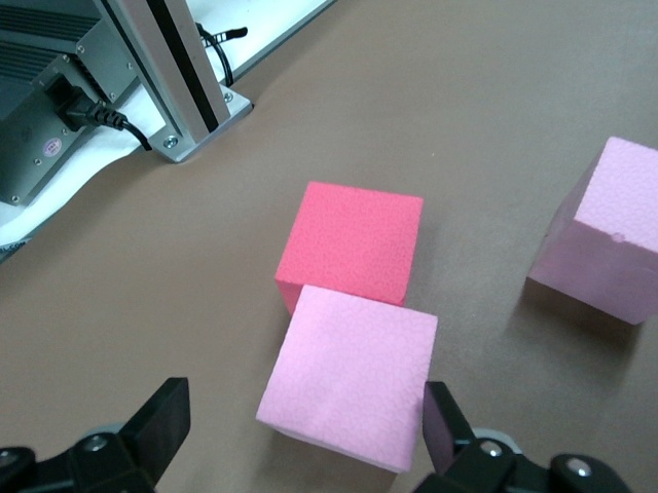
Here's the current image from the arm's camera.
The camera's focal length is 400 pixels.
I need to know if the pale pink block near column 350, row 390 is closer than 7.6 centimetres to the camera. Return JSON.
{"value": false}
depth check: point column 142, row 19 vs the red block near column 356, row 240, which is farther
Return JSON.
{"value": "point column 142, row 19"}
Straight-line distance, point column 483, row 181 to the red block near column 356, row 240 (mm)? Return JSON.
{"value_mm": 130}
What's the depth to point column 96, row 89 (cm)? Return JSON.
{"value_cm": 34.7}
